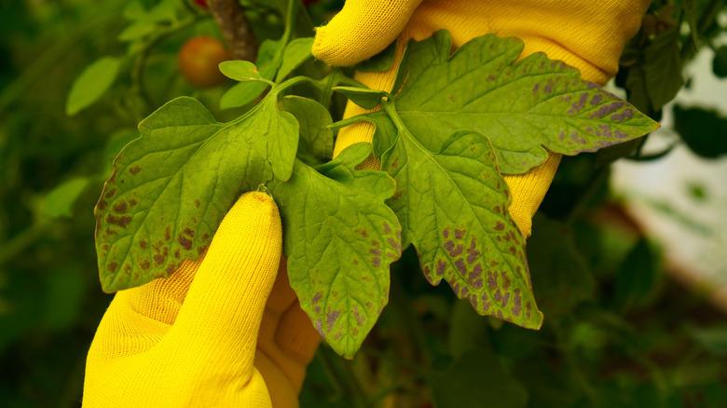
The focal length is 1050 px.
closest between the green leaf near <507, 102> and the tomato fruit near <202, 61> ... green leaf
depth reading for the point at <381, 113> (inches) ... 15
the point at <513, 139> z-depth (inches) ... 14
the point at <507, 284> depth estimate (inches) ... 14
